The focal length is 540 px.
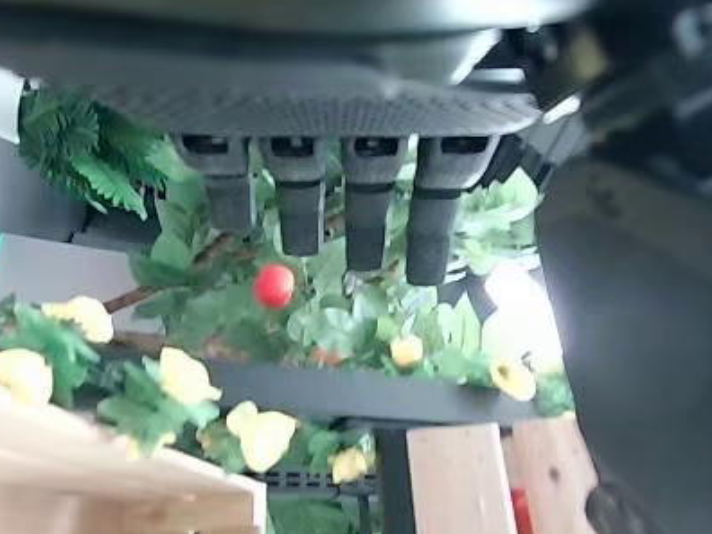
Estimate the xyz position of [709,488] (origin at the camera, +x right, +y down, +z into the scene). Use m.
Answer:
(0.043, 0.027, 0.069)

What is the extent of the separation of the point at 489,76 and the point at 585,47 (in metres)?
0.01

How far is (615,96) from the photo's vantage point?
6.3 cm

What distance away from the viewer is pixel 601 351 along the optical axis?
74mm

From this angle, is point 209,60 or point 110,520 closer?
point 209,60

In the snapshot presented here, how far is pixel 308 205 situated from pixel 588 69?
112 millimetres

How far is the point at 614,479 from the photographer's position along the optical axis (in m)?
0.08

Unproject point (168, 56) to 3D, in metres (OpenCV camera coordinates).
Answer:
(-0.019, -0.021, 0.056)

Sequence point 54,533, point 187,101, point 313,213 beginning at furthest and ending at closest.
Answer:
point 54,533 → point 313,213 → point 187,101

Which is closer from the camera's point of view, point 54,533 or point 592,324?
point 592,324

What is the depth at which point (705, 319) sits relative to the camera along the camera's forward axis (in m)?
0.06

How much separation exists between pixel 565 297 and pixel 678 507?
3.1cm

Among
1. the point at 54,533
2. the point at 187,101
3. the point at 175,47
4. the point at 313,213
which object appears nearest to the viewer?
the point at 175,47

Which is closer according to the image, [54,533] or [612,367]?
[612,367]

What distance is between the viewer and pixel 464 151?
0.12 meters

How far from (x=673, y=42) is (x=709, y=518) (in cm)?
5.7

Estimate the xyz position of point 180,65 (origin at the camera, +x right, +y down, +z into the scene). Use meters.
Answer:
(-0.018, -0.021, 0.057)

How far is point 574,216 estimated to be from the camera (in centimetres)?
7.3

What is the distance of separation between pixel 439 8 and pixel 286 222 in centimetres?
13.0

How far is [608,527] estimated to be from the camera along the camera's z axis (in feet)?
0.28

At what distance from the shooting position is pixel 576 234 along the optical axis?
7.3cm

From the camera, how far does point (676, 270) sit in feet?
0.21
